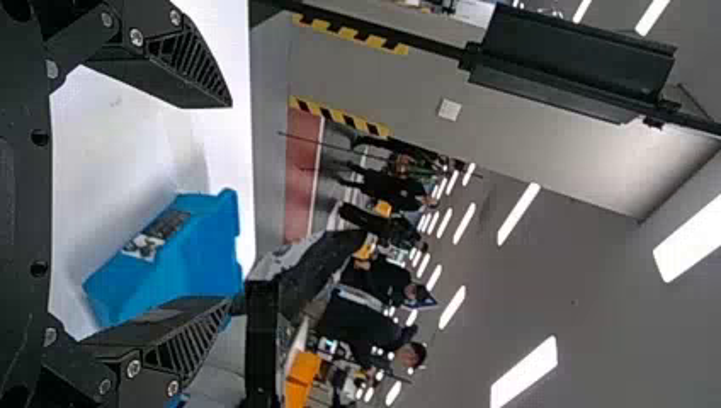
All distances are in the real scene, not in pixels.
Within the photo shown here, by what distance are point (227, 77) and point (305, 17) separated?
6.818 feet

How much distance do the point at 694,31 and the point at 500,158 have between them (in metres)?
1.823

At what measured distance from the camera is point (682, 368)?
6.169 feet

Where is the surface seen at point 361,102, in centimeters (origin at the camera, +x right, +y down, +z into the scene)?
(0.3, -71.6, 263.9)

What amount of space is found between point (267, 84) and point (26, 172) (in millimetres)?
2500

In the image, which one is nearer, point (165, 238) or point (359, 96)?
point (165, 238)

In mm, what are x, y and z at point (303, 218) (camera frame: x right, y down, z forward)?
(-695, 192, 4468)

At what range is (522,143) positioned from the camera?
248.4cm

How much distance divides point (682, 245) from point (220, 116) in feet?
8.683

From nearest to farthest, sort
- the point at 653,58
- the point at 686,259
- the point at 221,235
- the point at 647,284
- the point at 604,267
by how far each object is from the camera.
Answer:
the point at 221,235 < the point at 653,58 < the point at 686,259 < the point at 647,284 < the point at 604,267

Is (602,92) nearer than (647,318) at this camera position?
Yes

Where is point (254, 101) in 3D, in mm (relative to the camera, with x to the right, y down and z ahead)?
(-670, -638, 2306)

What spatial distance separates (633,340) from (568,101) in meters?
1.647

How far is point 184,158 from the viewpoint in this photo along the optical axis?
52.9cm

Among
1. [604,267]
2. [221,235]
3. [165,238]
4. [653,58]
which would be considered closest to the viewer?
[165,238]

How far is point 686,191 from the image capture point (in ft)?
7.483

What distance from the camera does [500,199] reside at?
19.712 ft

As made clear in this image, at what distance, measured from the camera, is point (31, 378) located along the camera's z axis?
9.9cm

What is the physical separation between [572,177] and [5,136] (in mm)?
2896

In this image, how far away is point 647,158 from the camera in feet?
7.547

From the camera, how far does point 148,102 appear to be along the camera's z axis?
42.8 centimetres

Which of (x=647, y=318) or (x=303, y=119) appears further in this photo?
(x=303, y=119)

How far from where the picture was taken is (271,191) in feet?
10.339
